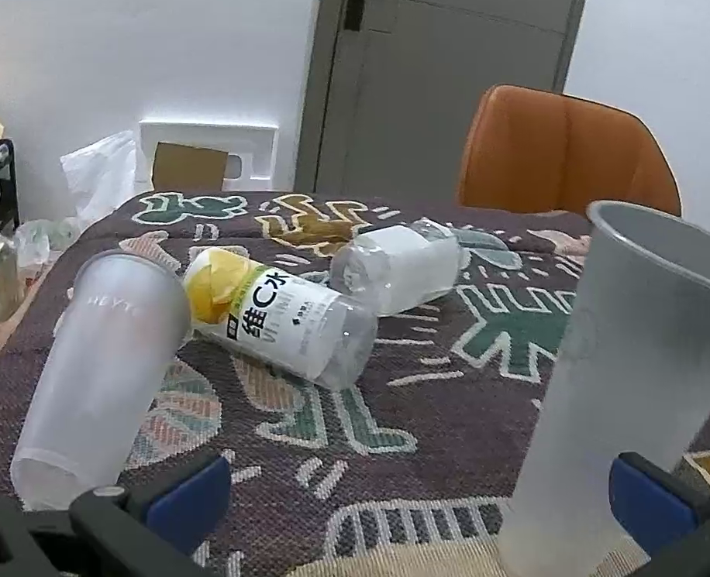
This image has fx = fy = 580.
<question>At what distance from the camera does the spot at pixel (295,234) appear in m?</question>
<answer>0.58 m</answer>
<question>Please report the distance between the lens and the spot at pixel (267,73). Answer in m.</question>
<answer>1.73 m</answer>
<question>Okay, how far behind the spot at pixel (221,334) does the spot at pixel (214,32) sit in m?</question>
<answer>1.26 m</answer>
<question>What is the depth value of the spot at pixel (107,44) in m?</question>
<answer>1.58 m</answer>
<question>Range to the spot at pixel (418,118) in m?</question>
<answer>1.86 m</answer>
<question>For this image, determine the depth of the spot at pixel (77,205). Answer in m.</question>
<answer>1.60 m</answer>
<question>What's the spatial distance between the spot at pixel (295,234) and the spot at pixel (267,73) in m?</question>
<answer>1.32 m</answer>
